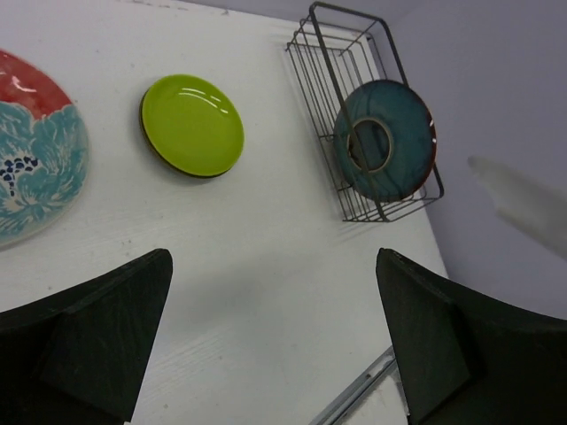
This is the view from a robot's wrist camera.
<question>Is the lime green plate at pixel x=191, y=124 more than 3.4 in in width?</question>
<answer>Yep.</answer>
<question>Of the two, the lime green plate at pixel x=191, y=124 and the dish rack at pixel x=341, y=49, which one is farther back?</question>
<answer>The dish rack.</answer>
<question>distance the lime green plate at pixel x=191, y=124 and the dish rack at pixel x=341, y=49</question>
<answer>About 48.1 cm.</answer>
